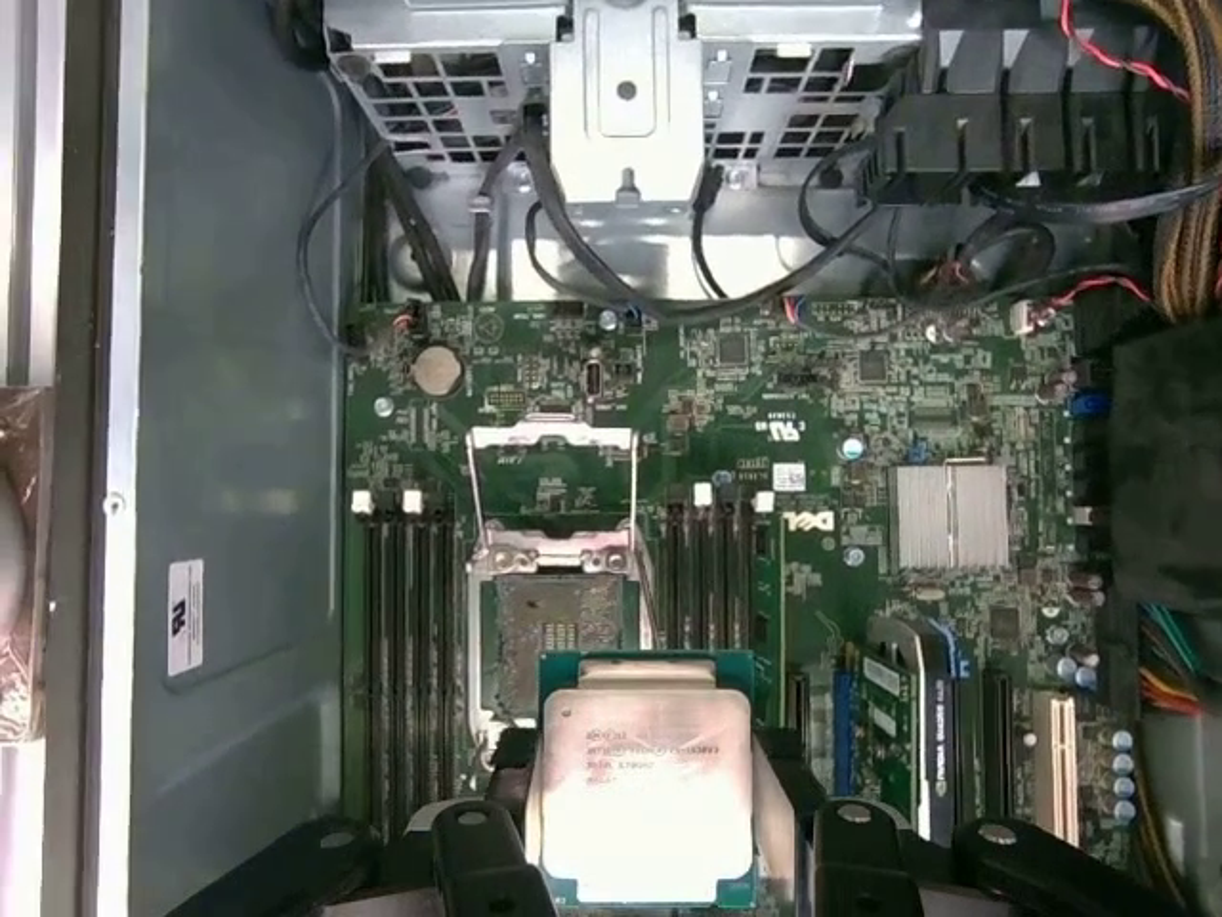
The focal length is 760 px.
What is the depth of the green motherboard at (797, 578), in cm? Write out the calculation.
Real size ≈ 29.8 cm
Edges: (344, 573), (1067, 582)
Apparent size = √((1067 - 344)² + (582 - 573)²) = 723 px
Depth = focal length · real size / apparent size = 760 · 29.8 / 723 = 31.3 cm
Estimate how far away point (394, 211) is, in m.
0.338
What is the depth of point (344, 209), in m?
0.319
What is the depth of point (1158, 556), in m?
0.260
